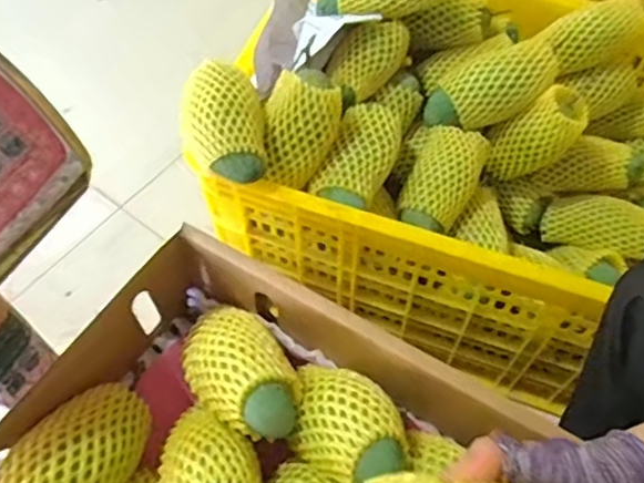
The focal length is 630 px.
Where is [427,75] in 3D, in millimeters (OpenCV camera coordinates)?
(126, -199, 753)

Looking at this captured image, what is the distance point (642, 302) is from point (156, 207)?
0.694 meters

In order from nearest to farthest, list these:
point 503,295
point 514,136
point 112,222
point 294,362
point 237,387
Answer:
point 237,387 → point 294,362 → point 503,295 → point 514,136 → point 112,222

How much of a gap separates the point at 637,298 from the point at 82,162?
39.6 cm

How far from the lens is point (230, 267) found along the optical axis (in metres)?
0.485

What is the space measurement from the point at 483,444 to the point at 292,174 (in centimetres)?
39.3

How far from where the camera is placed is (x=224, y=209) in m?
0.701

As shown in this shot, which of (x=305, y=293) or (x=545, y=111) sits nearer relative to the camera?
(x=305, y=293)

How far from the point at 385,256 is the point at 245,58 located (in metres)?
0.253

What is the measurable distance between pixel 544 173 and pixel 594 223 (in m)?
0.082

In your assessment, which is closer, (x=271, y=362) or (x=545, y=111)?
(x=271, y=362)

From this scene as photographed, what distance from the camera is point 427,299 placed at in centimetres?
68.0

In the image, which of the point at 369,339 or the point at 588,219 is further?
the point at 588,219

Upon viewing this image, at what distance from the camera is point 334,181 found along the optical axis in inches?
25.06

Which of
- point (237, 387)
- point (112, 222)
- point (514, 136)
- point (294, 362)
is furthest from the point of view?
point (112, 222)

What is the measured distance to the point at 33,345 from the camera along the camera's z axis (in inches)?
20.16

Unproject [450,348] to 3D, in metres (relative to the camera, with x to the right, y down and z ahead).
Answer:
(0.153, 0.128, 0.748)

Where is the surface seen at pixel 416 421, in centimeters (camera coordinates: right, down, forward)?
(7.3, 14.0, 48.9)

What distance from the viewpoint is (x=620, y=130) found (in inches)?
30.33

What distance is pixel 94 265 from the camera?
0.919m

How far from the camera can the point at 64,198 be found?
405 millimetres

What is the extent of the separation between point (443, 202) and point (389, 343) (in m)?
0.264

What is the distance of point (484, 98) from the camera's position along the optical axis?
0.678 m
